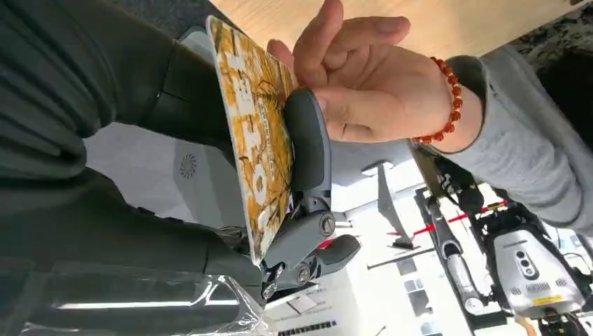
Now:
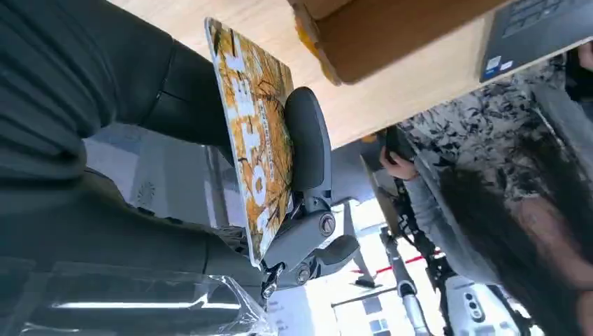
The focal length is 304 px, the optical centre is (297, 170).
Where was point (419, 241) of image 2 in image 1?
[463, 201]
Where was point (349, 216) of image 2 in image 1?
[383, 179]
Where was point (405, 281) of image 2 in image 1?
[449, 241]
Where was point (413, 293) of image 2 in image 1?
[459, 253]
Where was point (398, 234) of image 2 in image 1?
[440, 194]
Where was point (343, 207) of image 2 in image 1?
[377, 170]
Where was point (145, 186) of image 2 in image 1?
[186, 159]
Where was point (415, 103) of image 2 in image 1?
[486, 40]
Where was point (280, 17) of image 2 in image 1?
out of view
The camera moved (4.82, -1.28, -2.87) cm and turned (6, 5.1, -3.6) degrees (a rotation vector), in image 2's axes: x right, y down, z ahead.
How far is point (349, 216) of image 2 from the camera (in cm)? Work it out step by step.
In image 1: (383, 179)
Lens distortion: small
Without the rotation = (383, 179) rotated by (-6, -5.1, 3.6) degrees = (353, 215)
Parallax in x = 353 - 349 = 4 px, too small to triangulate
Depth by eye ~ 364.5 cm
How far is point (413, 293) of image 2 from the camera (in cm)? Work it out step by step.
In image 1: (459, 253)
Lens distortion: small
Without the rotation = (459, 253) rotated by (-6, -5.1, 3.6) degrees = (424, 293)
Parallax in x = 424 - 413 = 11 px
Pixels from centre = 424 - 297 = 127 px
Depth = (focal length * move right - pixels from centre * move ahead) / parallax = (304 * 4.82 - 127 * (-2.87)) / 11 = (1465.28 - (-364.49)) / 11 = 1829.77 / 11 = 166.3 cm
